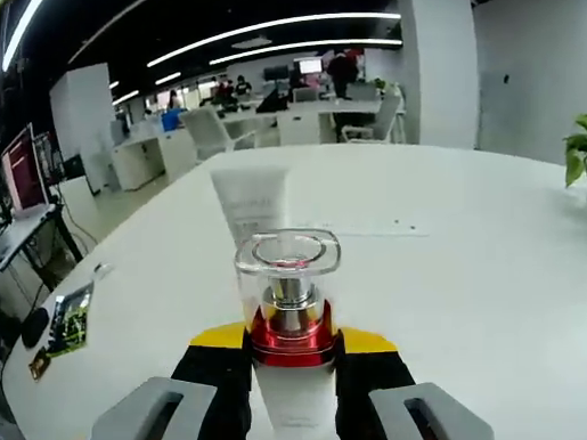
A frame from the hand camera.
**What's the distance to the white tube at pixel column 252, row 204 from the camera position (cm)?**
around 17.4 centimeters

**What's the z-distance of the surface at column 390, row 198 from the camera (cm)?**
around 49.2 centimeters

**Of the surface at column 249, row 115 and the surface at column 89, row 162, which sits deeper in the scene?**
the surface at column 89, row 162

**Distance of the surface at column 311, row 171 from the lens (cm)?**
around 67.7 centimeters

**Tell me how far into the scene the surface at column 263, row 53 sits, measured from the camera. Report lengths in cm.**
around 430.3 centimeters

**At what distance from the camera does the surface at column 114, row 342 appear (cm)?**
around 23.5 centimeters

**How far away does the surface at column 470, row 176 sit from the point where this was shot (cm)?**
around 55.5 centimeters

**Can you estimate how far the surface at column 311, row 171 is from the white tube at pixel column 252, row 204 (cm)?**
around 52.5 centimeters

